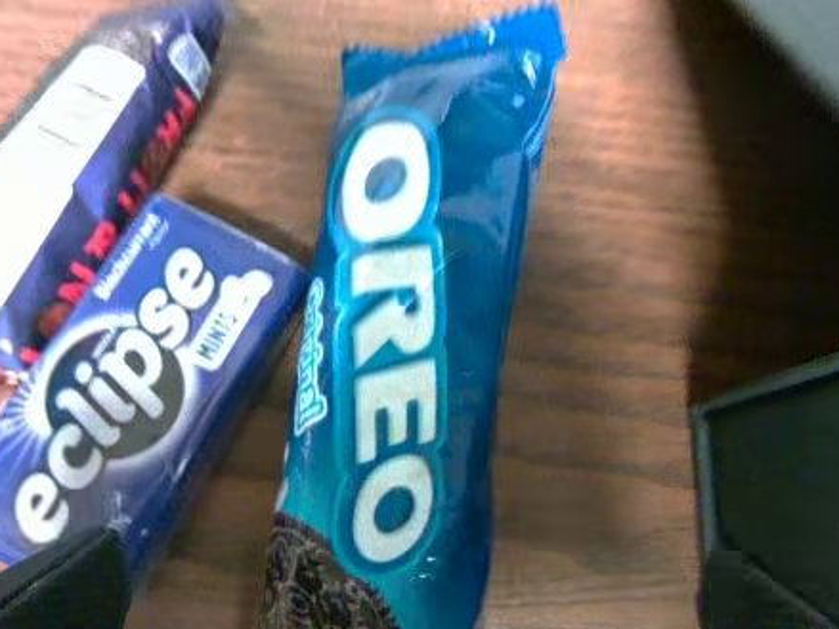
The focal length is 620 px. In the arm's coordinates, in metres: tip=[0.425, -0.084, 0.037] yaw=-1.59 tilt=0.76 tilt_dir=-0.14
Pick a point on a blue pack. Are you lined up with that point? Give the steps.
Blue pack: at (377, 570)
Going straight down, the gripper lands at: (402, 565)
Gap right in the image ≈ -0.004 m
Gap up in the image ≈ -0.001 m
Image right, in the arm's axes = (cos(yaw), sin(yaw)) = (cos(-1.59), sin(-1.59)) = (-0.019, -1.000)
Image up, in the arm's axes = (-sin(yaw), cos(yaw)) = (1.000, -0.019)
Move = gap right · image right + gap up · image up = -0.004 · (-0.019, -1.000) + (-0.001) · (1.000, -0.019) = (-0.001, 0.004) m
Target = tip + move = (0.425, -0.084) + (-0.001, 0.004) = (0.424, -0.080) m
Distance to move = √((-0.001)² + 0.004²) = 0.004 m
Lined up (within 0.02 m)? 0.004 < 0.02, so yes
